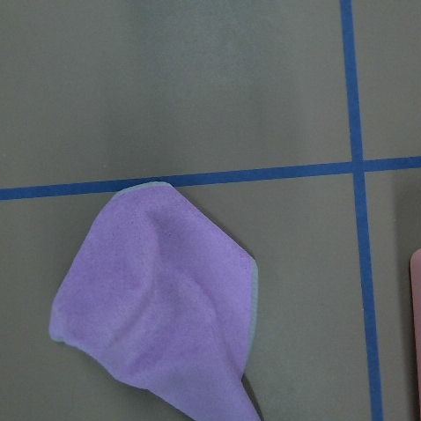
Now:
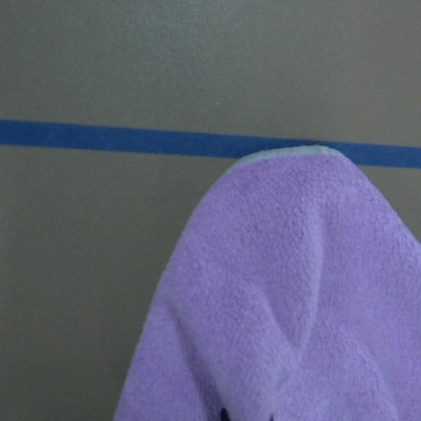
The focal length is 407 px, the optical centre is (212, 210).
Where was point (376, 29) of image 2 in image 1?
[179, 116]
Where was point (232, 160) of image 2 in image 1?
[114, 195]
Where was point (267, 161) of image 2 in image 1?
[123, 194]
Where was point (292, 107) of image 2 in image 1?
[140, 164]
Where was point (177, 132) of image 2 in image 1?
[85, 186]
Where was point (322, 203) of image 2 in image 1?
[147, 211]
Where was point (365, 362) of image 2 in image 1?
[187, 287]
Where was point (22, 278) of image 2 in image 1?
[25, 263]
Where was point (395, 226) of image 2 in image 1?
[193, 216]
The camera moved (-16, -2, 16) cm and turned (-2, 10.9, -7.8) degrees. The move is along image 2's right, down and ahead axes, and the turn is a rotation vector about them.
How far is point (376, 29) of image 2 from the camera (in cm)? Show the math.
Same point in image 1: (179, 116)
Lens distortion: small
With the camera's turn undone = (179, 116) rotated by (2, -10.9, 7.8) degrees = (113, 89)
Shift in x = 113 − 376 = -263 px
Pixels from centre = 113 − 212 = -99 px
Depth = (focal length × move right − pixels from centre × move ahead) ÷ shift = (407 × (-16) − (-99) × 16) ÷ (-263) = (-6512 − (-1584)) ÷ (-263) = -4928 ÷ (-263) = 18.7 cm
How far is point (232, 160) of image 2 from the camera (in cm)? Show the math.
Same point in image 1: (114, 195)
Lens distortion: small
With the camera's turn undone = (114, 195) rotated by (2, -10.9, 7.8) degrees = (31, 160)
Shift in x = 31 − 232 = -201 px
Pixels from centre = 31 − 212 = -181 px
Depth = (focal length × move right − pixels from centre × move ahead) ÷ shift = (407 × (-16) − (-181) × 16) ÷ (-201) = (-6512 − (-2896)) ÷ (-201) = -3616 ÷ (-201) = 18.0 cm
